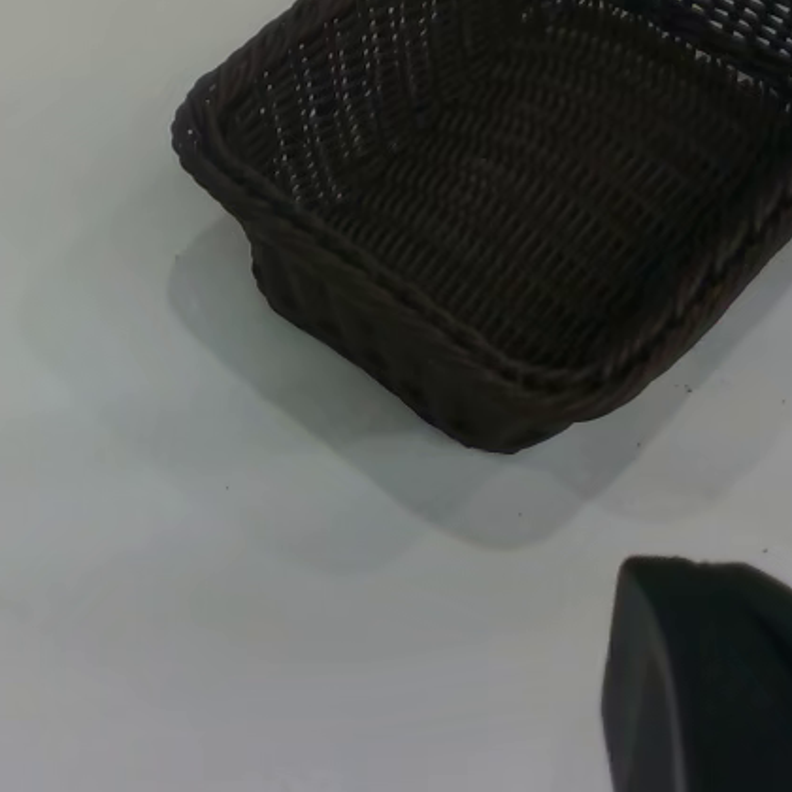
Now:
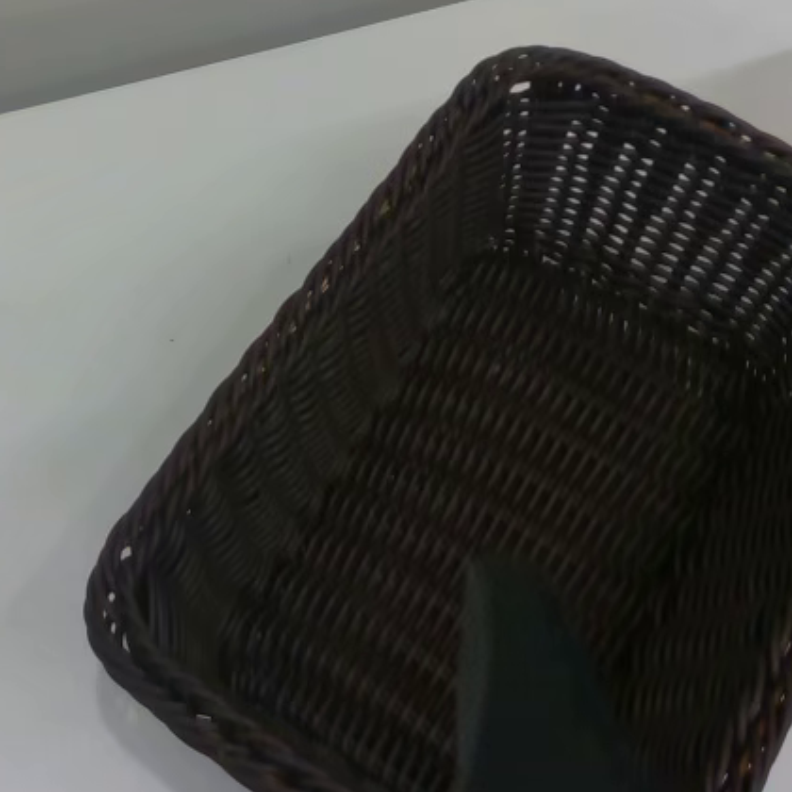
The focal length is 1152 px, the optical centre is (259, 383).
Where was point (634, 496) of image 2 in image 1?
[663, 182]
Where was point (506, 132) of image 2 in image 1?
out of view
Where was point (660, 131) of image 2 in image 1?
out of view
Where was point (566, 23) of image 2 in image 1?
out of view
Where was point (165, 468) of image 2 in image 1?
[246, 42]
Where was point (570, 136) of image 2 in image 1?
out of view
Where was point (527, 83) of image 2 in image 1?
out of view
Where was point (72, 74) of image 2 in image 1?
out of view
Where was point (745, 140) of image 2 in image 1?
out of view
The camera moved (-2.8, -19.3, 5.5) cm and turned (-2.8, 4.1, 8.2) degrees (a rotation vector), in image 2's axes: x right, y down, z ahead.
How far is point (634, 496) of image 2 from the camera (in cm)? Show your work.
Same point in image 1: (663, 182)
Lens distortion: small
Corrected for the turn = (663, 182) rotated by (2.8, -4.1, -8.2) degrees = (540, 79)
Parallax in y = 79 − 496 = -417 px
Pixels from centre = 79 − 383 = -304 px
Depth = (focal length × move down − pixels from centre × move ahead) ÷ parallax = (1152 × (-19.3) − (-304) × 5.5) ÷ (-417) = (-22233.6 − (-1672)) ÷ (-417) = -20561.6 ÷ (-417) = 49.3 cm
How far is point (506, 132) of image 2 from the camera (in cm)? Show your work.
Same point in image 1: out of view, so can't triangulate
Estimated depth ≈ 53.4 cm
